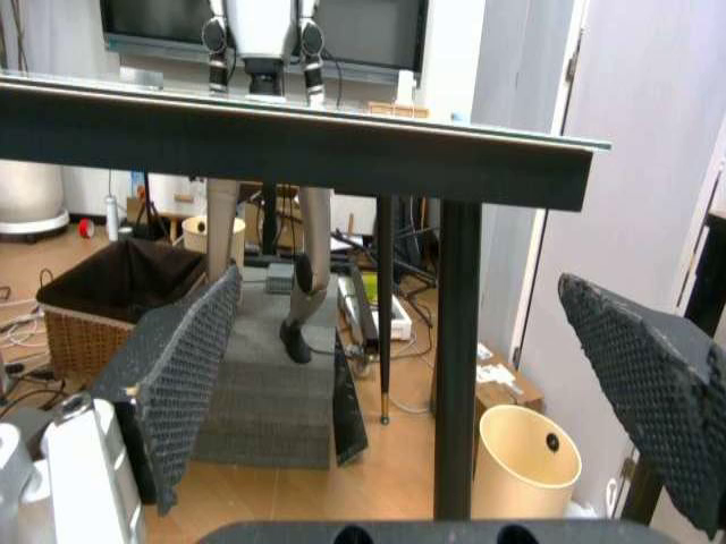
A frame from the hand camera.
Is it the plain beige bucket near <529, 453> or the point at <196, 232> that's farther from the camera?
the point at <196, 232>

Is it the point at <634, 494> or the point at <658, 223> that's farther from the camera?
the point at <658, 223>

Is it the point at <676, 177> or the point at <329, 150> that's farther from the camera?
the point at <676, 177>

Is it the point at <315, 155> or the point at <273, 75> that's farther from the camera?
the point at <273, 75>

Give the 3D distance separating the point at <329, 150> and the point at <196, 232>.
~128.2 cm

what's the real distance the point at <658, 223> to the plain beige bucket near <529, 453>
~51.1 cm

